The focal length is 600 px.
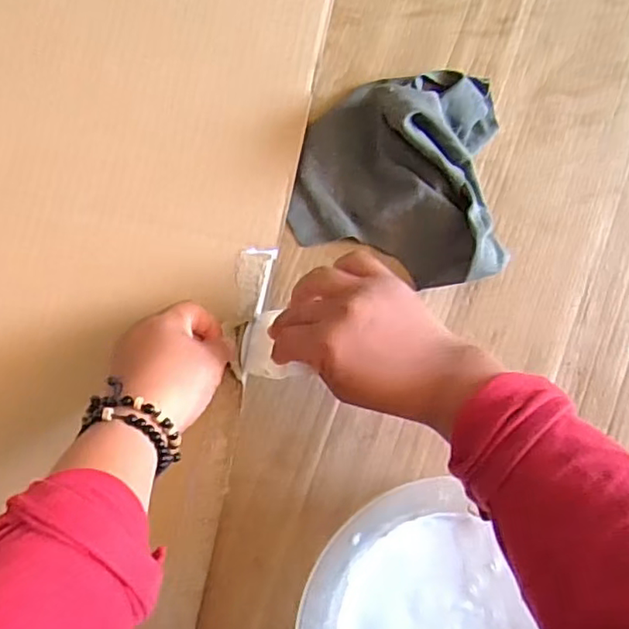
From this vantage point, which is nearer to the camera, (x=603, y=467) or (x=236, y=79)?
(x=603, y=467)

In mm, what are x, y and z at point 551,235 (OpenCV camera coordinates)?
(189, -63, 478)

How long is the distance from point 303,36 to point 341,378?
0.29 meters

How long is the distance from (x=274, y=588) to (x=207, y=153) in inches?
13.21

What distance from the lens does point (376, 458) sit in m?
0.46

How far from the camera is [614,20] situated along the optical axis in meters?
0.50

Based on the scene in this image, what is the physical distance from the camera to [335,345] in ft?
1.18

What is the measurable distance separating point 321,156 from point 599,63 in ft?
0.80

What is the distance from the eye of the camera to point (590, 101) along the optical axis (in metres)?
0.49

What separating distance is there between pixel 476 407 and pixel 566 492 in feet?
0.20

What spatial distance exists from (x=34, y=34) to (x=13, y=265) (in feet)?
0.62

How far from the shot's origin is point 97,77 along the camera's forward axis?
48.1cm

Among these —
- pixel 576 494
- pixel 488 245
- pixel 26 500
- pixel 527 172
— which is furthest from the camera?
pixel 527 172

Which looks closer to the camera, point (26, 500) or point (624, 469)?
point (26, 500)

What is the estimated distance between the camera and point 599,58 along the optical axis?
1.631 feet

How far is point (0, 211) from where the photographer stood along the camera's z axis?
46.3 cm

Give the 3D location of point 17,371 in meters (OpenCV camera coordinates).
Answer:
(-0.222, 0.042, 0.448)

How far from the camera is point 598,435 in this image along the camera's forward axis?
0.31 metres

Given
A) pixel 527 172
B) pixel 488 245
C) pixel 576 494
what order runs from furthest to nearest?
pixel 527 172 → pixel 488 245 → pixel 576 494

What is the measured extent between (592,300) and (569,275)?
26mm

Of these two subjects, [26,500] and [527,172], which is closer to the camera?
[26,500]

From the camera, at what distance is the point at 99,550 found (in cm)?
26.0

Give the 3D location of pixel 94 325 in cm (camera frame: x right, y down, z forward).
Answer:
(-16.8, 0.9, 45.9)
